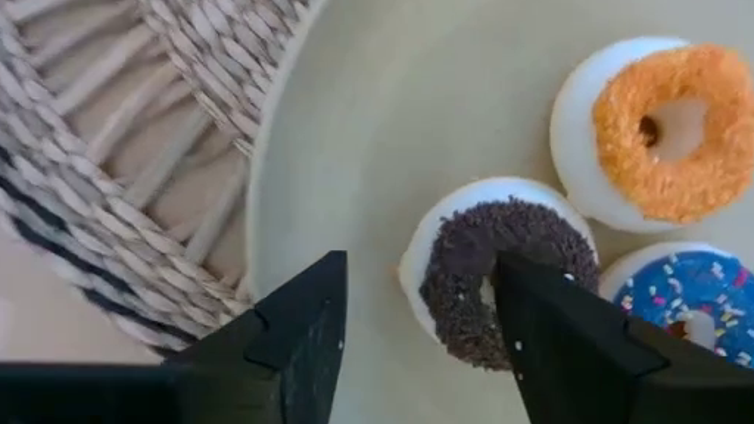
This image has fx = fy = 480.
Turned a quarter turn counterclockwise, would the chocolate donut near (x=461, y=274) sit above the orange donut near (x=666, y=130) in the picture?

no

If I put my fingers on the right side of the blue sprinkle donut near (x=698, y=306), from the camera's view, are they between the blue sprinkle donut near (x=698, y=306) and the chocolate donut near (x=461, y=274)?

no

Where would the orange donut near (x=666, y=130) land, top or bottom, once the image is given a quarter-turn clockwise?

bottom

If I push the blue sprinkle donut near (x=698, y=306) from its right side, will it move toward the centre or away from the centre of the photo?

toward the centre

